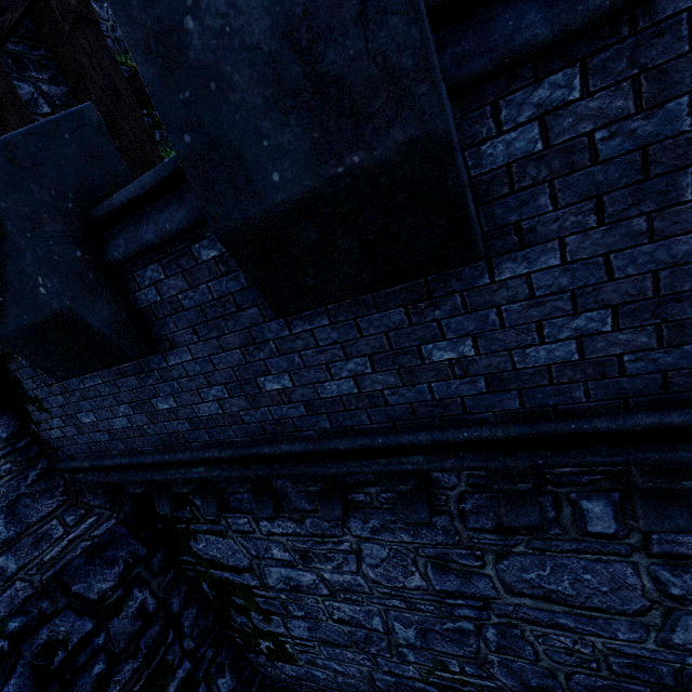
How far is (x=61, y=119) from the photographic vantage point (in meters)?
2.97

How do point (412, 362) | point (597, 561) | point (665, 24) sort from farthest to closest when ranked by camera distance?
point (597, 561)
point (412, 362)
point (665, 24)

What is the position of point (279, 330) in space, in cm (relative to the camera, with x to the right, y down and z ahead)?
(-53, -13, 276)

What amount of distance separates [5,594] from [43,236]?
17.1 ft

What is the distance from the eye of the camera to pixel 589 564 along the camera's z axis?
130 inches

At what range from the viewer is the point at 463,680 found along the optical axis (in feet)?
15.8

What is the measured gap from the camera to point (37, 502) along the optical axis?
5113mm

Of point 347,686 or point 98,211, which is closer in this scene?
point 98,211

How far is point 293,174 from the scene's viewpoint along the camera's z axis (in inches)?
66.6

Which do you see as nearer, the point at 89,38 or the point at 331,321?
the point at 331,321

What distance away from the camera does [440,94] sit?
1.38 metres

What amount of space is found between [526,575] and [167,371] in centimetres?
426

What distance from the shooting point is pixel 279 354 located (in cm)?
287

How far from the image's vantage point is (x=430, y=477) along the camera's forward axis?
351 cm

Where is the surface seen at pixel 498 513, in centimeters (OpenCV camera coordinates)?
(151, 164, 340)

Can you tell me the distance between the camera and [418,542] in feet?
13.0

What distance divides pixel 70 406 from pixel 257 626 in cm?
518

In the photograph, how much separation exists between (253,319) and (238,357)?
0.44 metres

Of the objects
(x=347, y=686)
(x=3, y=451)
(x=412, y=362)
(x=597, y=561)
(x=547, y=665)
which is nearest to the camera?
(x=412, y=362)

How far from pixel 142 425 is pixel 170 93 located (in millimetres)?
3475

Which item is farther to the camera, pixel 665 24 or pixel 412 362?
pixel 412 362

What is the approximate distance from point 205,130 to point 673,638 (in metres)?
5.70

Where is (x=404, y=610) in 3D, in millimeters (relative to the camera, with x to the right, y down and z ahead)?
(784, 3519, 4605)
